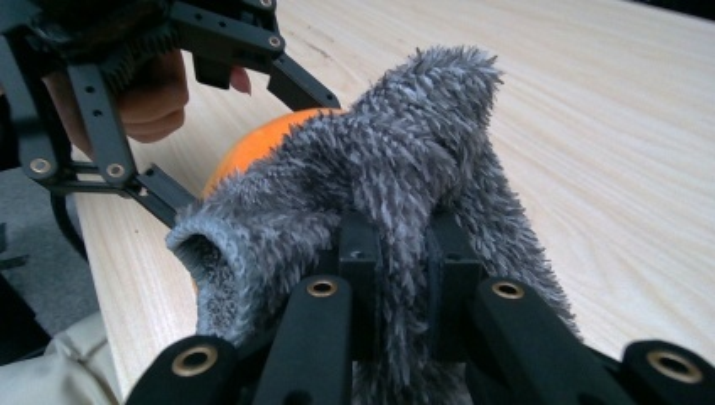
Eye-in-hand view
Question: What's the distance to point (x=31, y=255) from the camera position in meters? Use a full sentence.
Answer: Point (x=31, y=255) has a depth from the camera of 1.167 m.

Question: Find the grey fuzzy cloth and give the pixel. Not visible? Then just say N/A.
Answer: (x=397, y=169)

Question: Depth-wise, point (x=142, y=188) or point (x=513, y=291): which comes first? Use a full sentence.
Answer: Looking at point (x=142, y=188) and point (x=513, y=291), the camera sits closer to point (x=513, y=291).

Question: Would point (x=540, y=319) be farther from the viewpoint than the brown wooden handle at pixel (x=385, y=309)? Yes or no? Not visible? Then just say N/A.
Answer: N/A

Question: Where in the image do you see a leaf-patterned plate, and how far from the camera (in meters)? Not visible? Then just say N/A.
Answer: N/A

